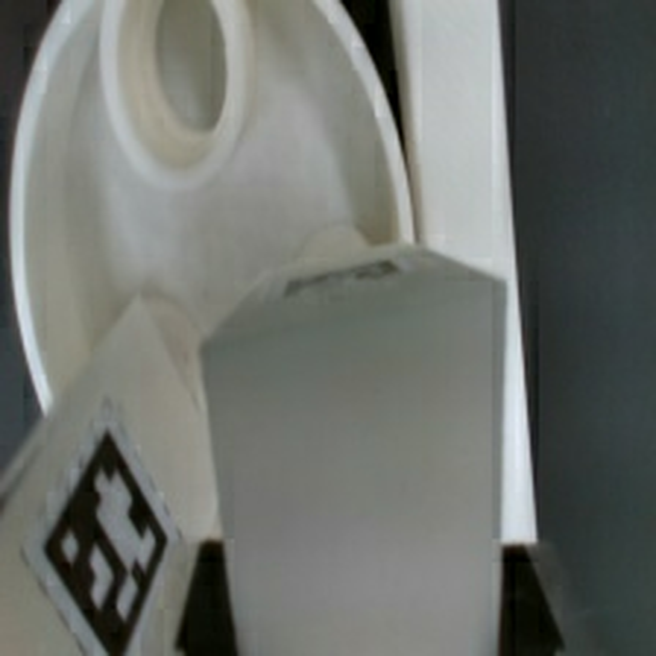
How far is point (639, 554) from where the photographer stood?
0.171m

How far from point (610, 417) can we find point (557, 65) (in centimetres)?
7.1

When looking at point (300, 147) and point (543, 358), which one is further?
point (543, 358)

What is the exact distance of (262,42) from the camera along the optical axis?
12.4 centimetres

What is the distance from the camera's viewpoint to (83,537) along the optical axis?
0.297 ft

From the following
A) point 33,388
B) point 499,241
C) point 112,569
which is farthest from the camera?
point 33,388

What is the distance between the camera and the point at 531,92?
0.443ft

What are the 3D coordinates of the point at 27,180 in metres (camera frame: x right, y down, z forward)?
(-0.073, -0.019, 0.111)

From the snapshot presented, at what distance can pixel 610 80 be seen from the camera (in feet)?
0.442

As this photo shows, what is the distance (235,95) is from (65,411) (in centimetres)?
5.4

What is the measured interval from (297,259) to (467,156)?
51mm

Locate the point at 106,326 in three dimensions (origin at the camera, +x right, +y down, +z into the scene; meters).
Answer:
(-0.067, 0.001, 0.137)

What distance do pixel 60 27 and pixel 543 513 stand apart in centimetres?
16.9

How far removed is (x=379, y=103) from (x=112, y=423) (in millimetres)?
72

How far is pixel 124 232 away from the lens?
135 mm

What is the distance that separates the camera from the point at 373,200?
0.129 m

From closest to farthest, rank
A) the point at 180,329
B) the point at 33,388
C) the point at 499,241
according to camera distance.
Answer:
the point at 499,241 < the point at 180,329 < the point at 33,388

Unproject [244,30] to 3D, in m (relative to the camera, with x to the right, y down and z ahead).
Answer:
(-0.022, -0.041, 0.114)

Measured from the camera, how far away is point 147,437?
108mm

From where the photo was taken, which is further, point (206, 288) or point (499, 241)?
point (206, 288)

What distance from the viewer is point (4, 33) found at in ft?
0.433

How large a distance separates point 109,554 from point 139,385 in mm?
24

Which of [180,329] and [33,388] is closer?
[180,329]
